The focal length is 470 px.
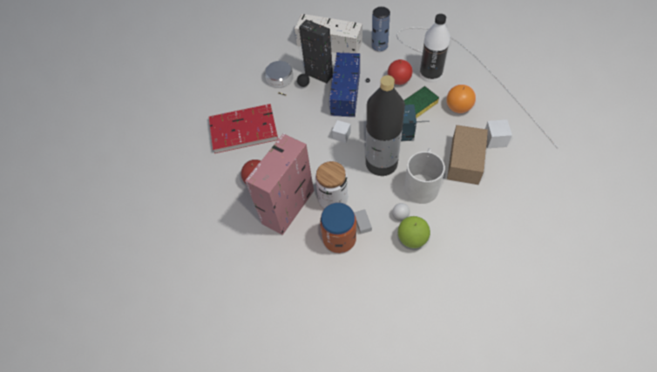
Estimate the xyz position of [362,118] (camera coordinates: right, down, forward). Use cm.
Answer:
(9.7, -19.3, 136.9)

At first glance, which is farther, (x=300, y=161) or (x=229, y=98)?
(x=229, y=98)

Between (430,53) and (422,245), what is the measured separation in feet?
1.853

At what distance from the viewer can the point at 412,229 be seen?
43.19 inches

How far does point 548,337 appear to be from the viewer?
1.018 meters

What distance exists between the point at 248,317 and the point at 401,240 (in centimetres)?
39.6

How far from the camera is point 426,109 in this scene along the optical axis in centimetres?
136.0

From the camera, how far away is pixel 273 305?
109.4 centimetres

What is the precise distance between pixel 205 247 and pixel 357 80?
0.630m

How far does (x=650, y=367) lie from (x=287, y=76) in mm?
1159

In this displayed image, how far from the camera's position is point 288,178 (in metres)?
1.069

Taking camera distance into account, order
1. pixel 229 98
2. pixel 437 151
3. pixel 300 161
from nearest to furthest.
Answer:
pixel 300 161, pixel 437 151, pixel 229 98

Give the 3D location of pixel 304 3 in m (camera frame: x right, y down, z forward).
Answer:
(-0.082, -0.629, 1.652)

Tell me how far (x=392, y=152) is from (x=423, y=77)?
1.202 feet

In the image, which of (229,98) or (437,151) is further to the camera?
(229,98)

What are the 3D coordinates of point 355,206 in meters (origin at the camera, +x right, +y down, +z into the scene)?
(0.071, 0.052, 1.219)

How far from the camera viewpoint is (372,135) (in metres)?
1.132

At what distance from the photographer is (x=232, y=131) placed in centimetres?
134.7

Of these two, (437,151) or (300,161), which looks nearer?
(300,161)

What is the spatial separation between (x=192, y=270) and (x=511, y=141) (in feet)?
2.981

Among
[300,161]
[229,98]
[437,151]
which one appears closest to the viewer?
[300,161]

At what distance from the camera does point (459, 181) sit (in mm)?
1237

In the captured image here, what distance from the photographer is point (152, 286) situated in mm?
1136
